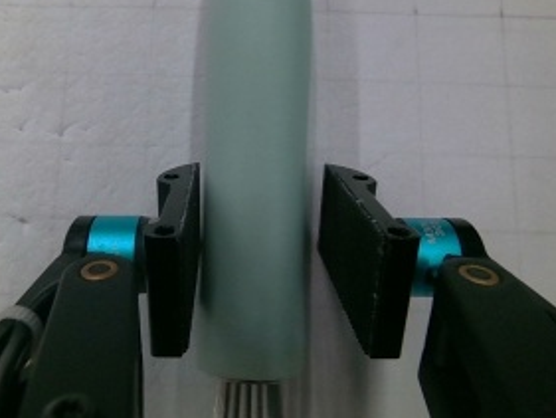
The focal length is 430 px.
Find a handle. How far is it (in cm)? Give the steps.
Position in the image: (254, 159)
Endpoints: (204, 160), (307, 161)
Span in pixels = √((307 - 204)² + (161 - 160)²) = 103 px
Actual span ≈ 2.1 cm
Distance = focal length × actual span / span in pixels = 430 × 2.1 / 103 = 8.8 cm
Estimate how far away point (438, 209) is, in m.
0.11
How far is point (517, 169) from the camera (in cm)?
10.9
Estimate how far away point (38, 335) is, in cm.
6.2
